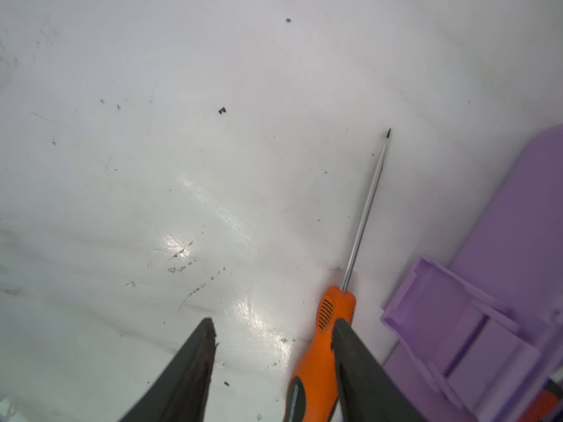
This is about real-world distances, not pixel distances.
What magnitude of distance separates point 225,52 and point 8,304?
0.835 feet

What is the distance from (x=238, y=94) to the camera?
0.155m

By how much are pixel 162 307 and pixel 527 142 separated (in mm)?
262

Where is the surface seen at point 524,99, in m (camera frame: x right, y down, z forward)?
(0.145, -0.063, 0.145)

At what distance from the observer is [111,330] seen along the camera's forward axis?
0.595ft

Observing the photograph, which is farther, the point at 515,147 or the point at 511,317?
the point at 515,147

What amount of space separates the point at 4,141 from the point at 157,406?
0.235 meters

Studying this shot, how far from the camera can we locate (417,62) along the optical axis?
14.6cm

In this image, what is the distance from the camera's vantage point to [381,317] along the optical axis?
15.7cm

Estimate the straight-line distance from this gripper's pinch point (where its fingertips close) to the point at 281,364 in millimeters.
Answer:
96

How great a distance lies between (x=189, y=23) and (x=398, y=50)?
137 millimetres

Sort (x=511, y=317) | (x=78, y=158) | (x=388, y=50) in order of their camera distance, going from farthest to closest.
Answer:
(x=78, y=158) → (x=388, y=50) → (x=511, y=317)

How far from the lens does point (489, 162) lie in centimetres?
15.0

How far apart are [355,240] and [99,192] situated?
0.613 ft

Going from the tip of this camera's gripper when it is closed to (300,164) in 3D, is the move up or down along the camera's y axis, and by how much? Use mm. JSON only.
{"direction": "up", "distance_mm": 76}

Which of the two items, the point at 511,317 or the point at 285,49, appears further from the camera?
the point at 285,49

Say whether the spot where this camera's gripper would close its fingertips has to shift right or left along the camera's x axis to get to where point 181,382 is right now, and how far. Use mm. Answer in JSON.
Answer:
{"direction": "left", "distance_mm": 22}

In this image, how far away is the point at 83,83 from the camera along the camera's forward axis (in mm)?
161

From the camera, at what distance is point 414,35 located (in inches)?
5.69

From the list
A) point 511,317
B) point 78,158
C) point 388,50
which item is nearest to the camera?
point 511,317

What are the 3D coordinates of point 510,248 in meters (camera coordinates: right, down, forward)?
(0.111, 0.017, 0.121)

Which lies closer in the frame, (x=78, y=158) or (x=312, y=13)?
(x=312, y=13)

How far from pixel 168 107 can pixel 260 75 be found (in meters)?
0.067

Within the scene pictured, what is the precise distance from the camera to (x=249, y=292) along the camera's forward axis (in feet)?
0.558

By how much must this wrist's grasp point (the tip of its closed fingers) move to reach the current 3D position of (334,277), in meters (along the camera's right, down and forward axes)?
(0.041, -0.004, 0.068)

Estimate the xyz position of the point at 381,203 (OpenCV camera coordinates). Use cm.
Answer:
(6.5, -0.5, 15.7)

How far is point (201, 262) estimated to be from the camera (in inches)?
6.69
